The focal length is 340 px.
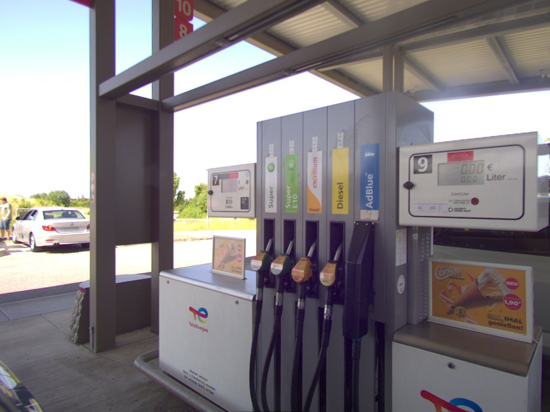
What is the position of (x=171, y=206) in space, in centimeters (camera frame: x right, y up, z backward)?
(-123, -1, -408)

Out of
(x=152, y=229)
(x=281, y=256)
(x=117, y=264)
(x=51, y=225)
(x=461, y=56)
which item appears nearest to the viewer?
(x=461, y=56)

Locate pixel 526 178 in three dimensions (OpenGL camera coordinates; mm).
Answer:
(821, 88, -1119)

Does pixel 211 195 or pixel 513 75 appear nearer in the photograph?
pixel 513 75

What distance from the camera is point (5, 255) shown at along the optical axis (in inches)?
421

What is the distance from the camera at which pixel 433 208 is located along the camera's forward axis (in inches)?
58.3

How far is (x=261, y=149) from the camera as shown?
196 centimetres

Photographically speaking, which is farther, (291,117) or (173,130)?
(173,130)

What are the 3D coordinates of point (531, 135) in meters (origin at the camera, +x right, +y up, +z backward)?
(0.85, 0.23, -1.14)

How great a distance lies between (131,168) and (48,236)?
9.48m

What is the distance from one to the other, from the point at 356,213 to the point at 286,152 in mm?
570

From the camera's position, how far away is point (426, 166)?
1.48m

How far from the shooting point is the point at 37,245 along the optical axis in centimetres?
1122

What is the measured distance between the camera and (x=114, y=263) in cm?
940

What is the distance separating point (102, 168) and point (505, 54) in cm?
343

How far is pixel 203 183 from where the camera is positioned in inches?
93.9

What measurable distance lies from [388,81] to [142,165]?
10.9 ft

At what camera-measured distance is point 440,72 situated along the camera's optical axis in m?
1.45

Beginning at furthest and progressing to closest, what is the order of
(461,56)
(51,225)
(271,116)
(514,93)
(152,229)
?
(51,225) > (152,229) > (271,116) > (461,56) > (514,93)

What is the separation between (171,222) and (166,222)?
0.06 metres

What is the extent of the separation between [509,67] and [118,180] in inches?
144

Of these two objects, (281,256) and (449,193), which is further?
(281,256)

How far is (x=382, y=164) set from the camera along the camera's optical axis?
5.50ft
